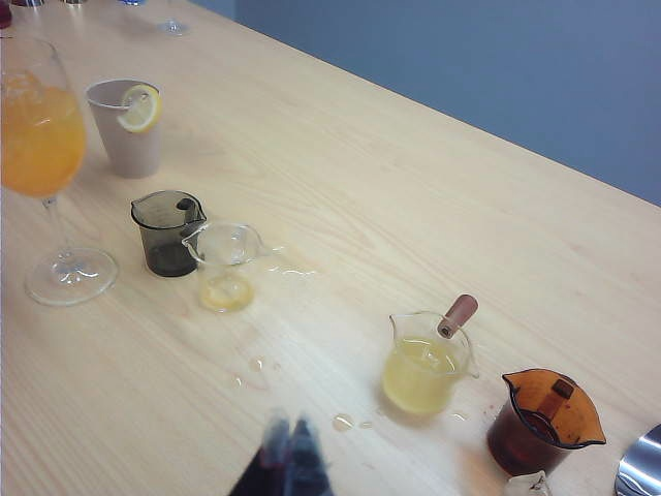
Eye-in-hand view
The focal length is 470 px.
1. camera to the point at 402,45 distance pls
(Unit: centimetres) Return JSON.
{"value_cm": 102.9}
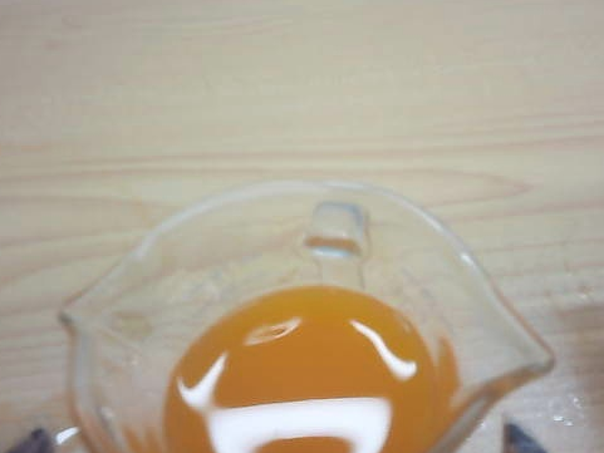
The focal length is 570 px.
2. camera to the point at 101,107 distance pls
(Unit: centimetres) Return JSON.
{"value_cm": 25.7}
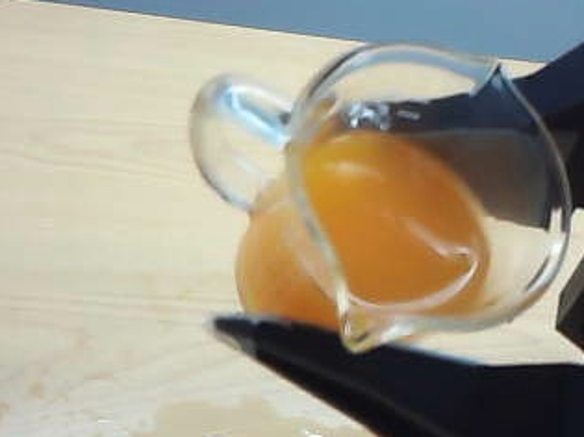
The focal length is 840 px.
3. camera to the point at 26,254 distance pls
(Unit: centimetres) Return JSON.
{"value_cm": 52.2}
